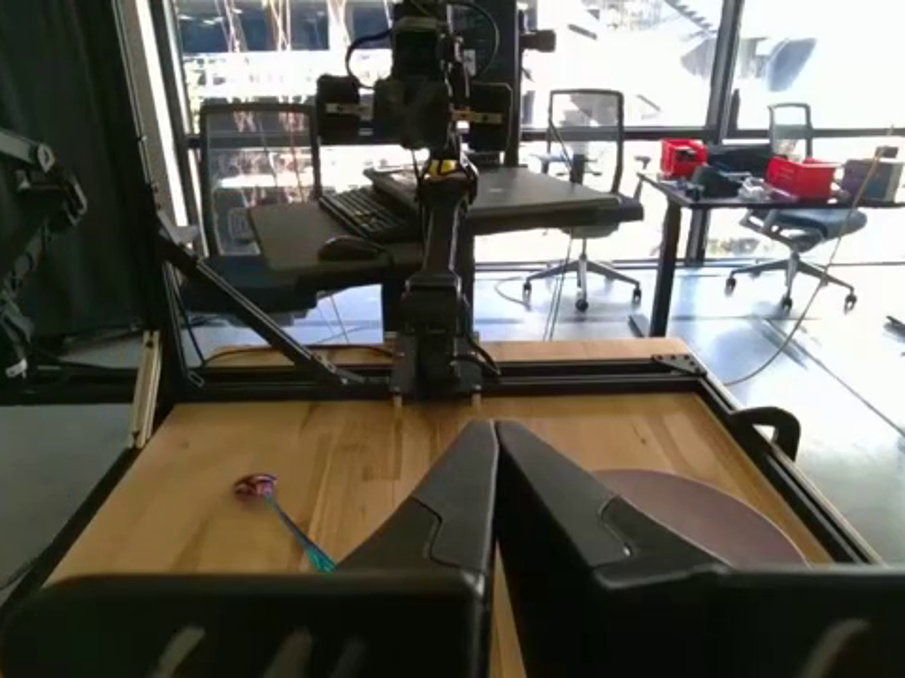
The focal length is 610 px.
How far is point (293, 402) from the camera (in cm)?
84.5
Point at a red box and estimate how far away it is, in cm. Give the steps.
Pixel: (800, 177)
Edges: (767, 171), (832, 183)
Size in the image = √((832 - 767)² + (183 - 171)²) = 66 px
Real size ≈ 25.9 cm
Distance from the camera = focal length · real size / size in the image = 610 · 25.9 / 66 = 239.4 cm
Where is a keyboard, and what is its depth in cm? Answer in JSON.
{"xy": [368, 217], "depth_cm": 145.0}
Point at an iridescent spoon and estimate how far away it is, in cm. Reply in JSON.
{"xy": [255, 486], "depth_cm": 66.6}
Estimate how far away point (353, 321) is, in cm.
292.7
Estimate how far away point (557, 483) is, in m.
0.078
